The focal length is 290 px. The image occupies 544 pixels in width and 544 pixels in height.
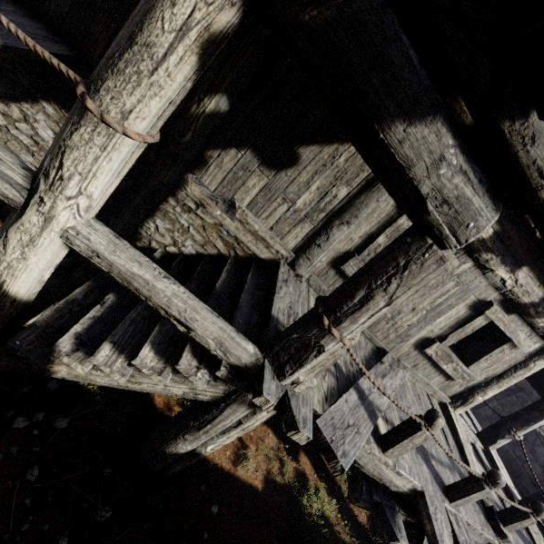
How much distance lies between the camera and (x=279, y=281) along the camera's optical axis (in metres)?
4.08

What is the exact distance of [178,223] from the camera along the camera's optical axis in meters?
4.42

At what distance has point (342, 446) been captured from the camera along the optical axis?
280cm

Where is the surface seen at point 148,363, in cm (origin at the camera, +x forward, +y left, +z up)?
(266, 114, -85)

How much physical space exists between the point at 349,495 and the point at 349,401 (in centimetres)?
145

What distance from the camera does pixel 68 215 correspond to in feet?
6.85

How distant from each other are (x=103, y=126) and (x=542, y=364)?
753 cm

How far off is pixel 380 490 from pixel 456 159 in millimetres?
3941

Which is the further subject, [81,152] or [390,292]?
[390,292]

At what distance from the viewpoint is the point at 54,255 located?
231cm

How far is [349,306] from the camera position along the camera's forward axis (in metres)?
2.42

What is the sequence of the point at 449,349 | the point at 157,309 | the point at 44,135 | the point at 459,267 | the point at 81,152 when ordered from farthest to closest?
the point at 449,349
the point at 459,267
the point at 44,135
the point at 157,309
the point at 81,152

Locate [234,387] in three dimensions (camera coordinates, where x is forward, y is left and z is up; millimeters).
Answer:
(2696, 347, -1080)

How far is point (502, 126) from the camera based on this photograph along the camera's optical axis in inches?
66.5

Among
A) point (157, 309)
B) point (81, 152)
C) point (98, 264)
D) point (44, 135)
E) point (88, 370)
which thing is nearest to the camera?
point (81, 152)

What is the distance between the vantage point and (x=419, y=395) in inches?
220

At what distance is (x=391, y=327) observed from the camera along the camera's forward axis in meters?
5.29

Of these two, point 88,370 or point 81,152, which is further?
point 88,370

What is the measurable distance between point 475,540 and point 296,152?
609cm

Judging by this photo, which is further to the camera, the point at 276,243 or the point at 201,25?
the point at 276,243

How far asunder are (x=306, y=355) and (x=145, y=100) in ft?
7.41

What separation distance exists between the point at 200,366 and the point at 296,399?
976mm

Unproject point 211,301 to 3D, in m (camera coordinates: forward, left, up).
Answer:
(3.54, 0.74, -0.37)
